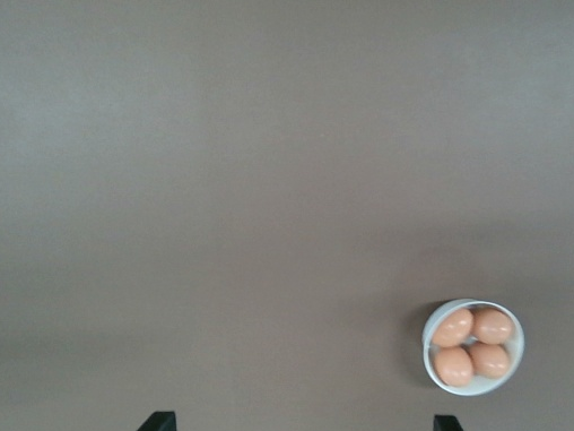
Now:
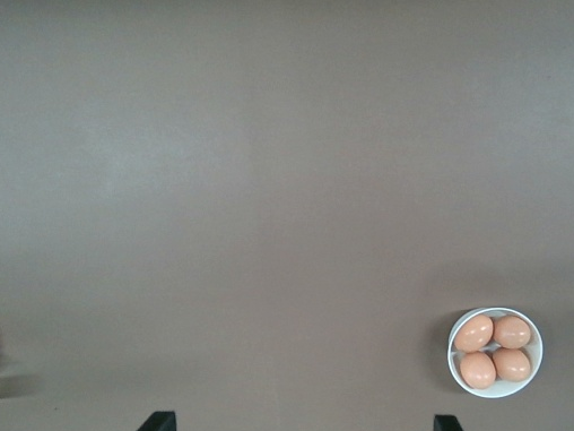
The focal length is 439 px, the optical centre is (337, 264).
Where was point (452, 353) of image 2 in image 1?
[428, 348]
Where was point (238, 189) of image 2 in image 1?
[188, 157]
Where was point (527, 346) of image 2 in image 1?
[506, 342]
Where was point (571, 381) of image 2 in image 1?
[545, 375]
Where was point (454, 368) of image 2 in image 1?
[429, 364]
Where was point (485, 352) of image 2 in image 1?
[461, 346]
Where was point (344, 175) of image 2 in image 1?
[314, 146]
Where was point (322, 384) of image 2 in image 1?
[283, 381]
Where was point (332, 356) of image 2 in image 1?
[296, 351]
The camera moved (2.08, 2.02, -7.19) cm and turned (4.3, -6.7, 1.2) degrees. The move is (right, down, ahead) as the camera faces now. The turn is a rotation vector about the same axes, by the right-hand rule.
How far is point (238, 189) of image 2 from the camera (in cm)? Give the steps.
Match in image 1: (188, 157)
Lens distortion: small
Corrected for the turn = (188, 157) rotated by (-4.3, 6.7, -1.2) degrees = (243, 197)
Shift in y = 197 − 189 = 8 px, too small to triangulate
Estimated depth ≈ 56.0 cm
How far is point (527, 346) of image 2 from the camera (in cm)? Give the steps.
Match in image 1: (506, 342)
Lens distortion: small
Corrected for the turn = (506, 342) rotated by (-4.3, 6.7, -1.2) degrees = (574, 377)
Shift in x = 574 − 527 = 47 px
Pixels from centre = 574 − 337 = 237 px
Depth = (focal length × move right − pixels from centre × move ahead) / shift = (439 × 2.08 − 237 × (-7.19)) / 47 = (913.12 − (-1704.03)) / 47 = 2617.15 / 47 = 55.7 cm
